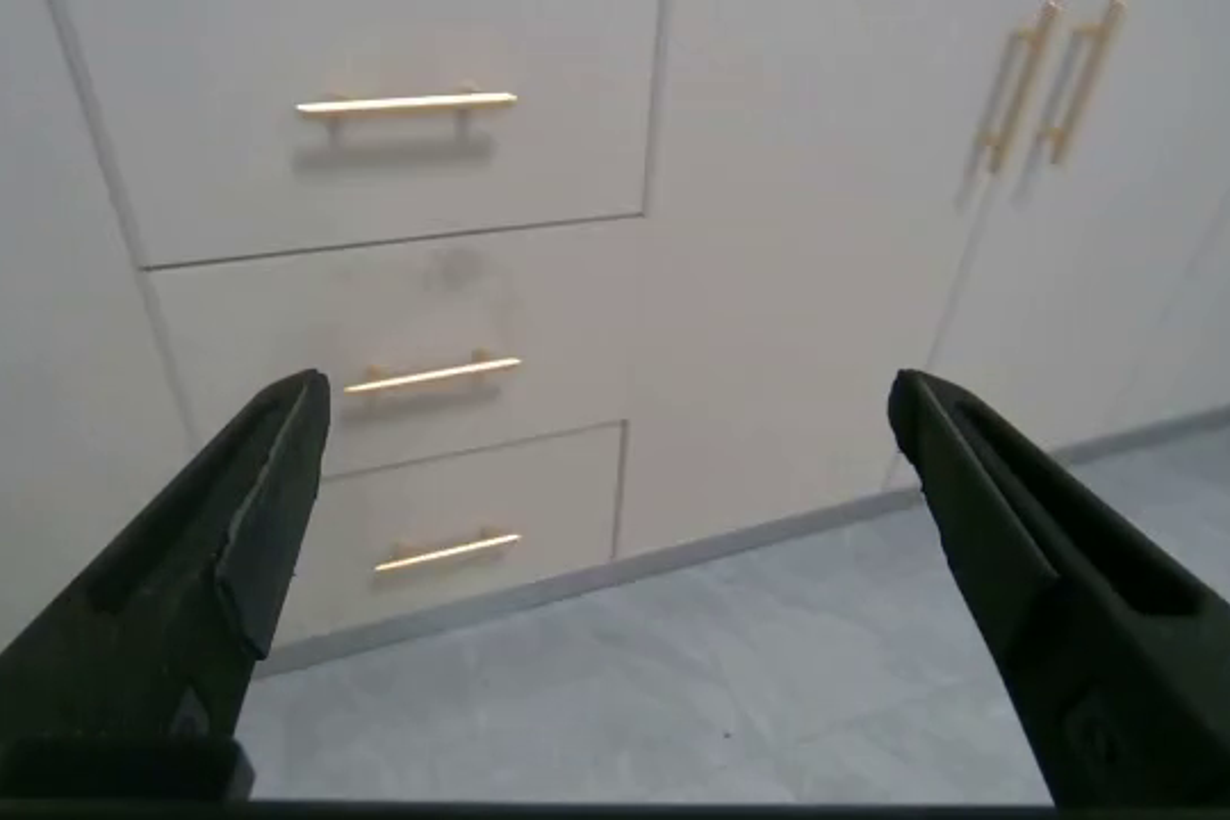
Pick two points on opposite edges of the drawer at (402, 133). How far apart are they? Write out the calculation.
Real span ≈ 40.0 cm
Opposite edges: (105, 133), (645, 133)
Span in the image = 645 − 105 = 540 px
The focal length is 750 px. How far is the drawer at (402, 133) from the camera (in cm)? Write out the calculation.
Depth = focal length × real span ÷ span in the image = 750 × 40.0 ÷ 540 = 55.6 cm
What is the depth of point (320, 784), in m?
0.773
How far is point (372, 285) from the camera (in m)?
0.619
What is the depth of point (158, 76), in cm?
48.4
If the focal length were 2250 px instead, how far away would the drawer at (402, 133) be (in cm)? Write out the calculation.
Depth = focal length × real span ÷ span in the image = 2250 × 40.0 ÷ 540 = 166.7 cm
